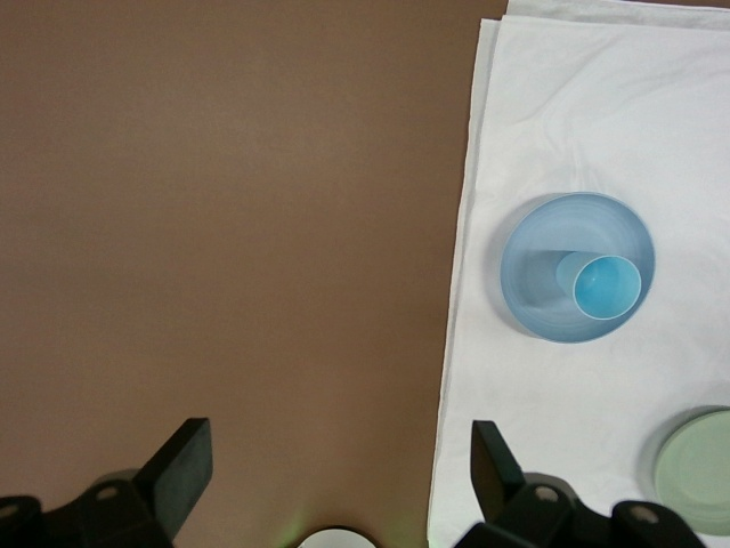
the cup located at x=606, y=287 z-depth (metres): 0.555
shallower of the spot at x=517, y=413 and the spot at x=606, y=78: spot at x=606, y=78
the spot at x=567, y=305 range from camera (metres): 0.594
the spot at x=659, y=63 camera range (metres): 0.533
